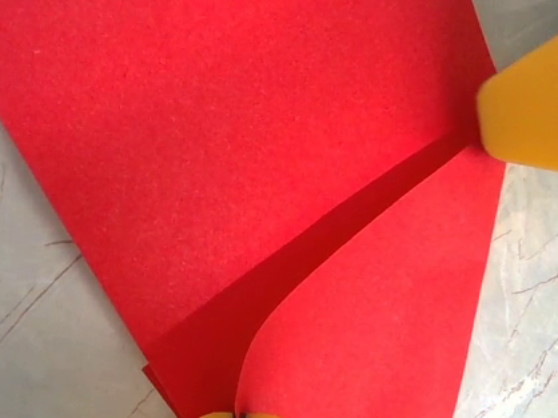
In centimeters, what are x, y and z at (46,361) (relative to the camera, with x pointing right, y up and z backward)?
(-3.7, -2.4, -7.8)

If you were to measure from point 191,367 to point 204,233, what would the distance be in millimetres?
23

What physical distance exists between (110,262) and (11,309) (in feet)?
0.05

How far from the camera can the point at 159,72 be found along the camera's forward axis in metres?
0.09

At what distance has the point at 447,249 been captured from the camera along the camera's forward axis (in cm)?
11.3

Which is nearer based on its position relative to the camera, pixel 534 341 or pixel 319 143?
pixel 319 143

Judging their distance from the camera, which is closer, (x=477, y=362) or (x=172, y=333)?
(x=172, y=333)

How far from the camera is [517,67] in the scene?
9.9 centimetres

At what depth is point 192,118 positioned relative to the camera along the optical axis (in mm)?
89

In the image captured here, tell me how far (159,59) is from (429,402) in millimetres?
87

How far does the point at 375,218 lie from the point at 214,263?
0.03m

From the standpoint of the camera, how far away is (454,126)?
0.376 ft

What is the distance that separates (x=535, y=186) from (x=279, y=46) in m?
0.07

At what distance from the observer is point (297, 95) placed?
0.10m

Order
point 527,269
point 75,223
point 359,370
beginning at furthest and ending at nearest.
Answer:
point 527,269
point 359,370
point 75,223

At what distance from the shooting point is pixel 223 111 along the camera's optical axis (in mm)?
91

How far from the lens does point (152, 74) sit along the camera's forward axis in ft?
0.28

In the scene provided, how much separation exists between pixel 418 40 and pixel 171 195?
6.1 centimetres

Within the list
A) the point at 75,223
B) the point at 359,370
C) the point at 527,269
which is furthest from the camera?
the point at 527,269

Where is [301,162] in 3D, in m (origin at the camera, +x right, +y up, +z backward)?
(0.004, 0.008, -0.098)

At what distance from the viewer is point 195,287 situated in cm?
8.9

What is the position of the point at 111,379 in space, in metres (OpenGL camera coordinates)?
(-0.028, -0.028, -0.083)
